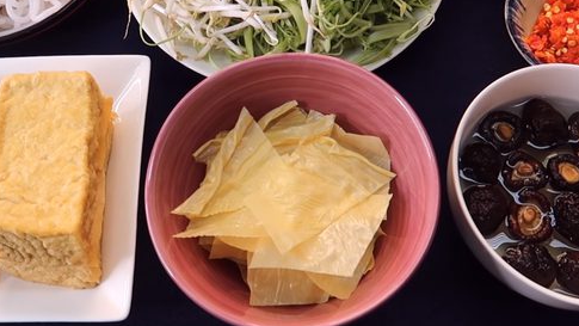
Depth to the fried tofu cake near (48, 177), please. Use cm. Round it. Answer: It's 42 cm away.
